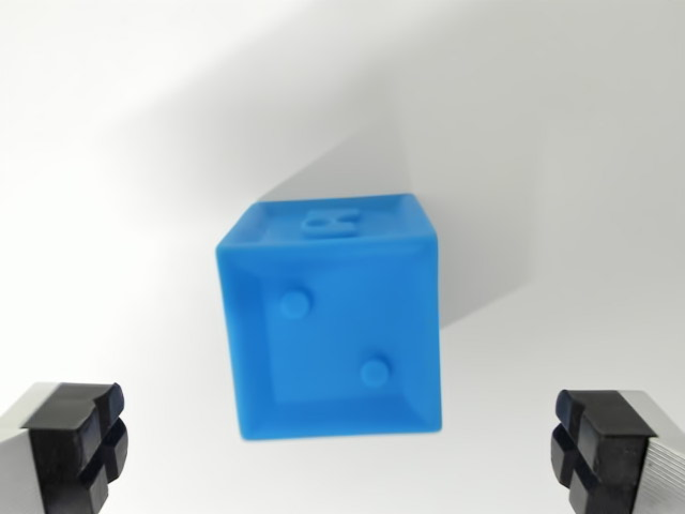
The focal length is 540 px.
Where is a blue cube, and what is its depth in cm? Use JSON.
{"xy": [329, 281], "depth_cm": 13.2}
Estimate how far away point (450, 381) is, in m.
0.196
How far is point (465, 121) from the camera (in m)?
0.169
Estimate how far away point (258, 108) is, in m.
0.169
